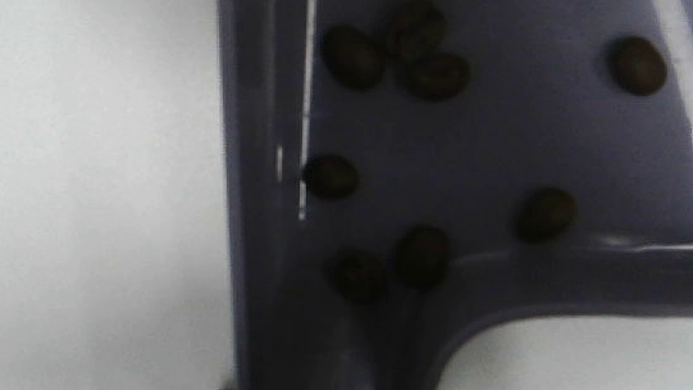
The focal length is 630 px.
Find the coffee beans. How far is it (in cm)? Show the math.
Position in the image: (425, 255)
Opposite edges: (414, 288), (429, 226)
Apparent size = √((429 − 414)² + (288 − 226)²) = 64 px
Real size ≈ 1.2 cm
Depth = focal length × real size ÷ apparent size = 630 × 1.2 ÷ 64 = 11.8 cm
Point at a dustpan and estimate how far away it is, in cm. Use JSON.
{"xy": [324, 379], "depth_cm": 12.1}
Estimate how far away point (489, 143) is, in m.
0.109
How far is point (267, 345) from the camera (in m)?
0.119
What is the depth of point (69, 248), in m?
0.113
